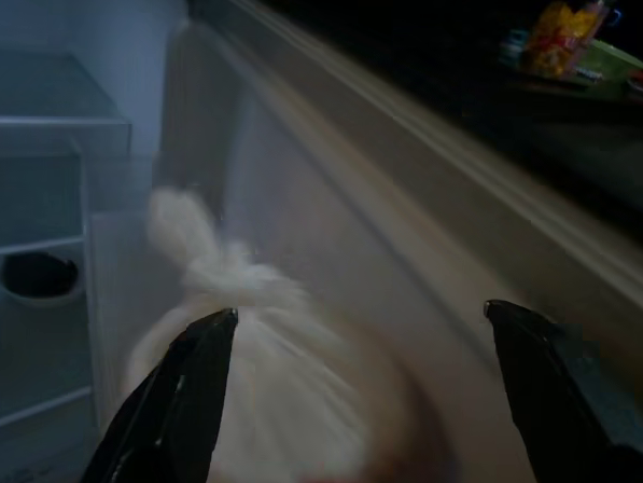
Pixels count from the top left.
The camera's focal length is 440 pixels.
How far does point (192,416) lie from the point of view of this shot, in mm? about 81 millimetres
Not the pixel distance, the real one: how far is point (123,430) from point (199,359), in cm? about 2.0 centimetres
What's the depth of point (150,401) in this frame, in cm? about 7.6 centimetres
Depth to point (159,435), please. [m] about 0.069 metres
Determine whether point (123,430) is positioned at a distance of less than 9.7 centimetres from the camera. yep
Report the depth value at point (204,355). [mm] about 90 millimetres
